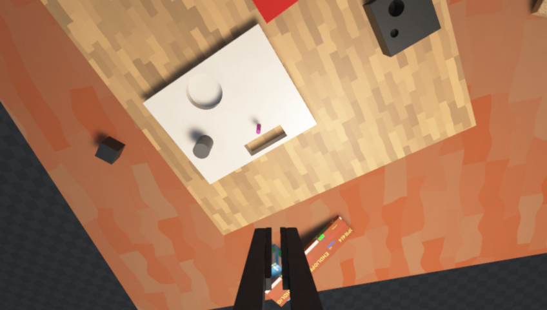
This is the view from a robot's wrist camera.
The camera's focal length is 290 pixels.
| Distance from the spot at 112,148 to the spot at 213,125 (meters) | 0.14 |
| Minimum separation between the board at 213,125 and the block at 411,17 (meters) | 0.11 |
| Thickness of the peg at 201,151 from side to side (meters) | 0.02 |
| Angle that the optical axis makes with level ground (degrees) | 64 |
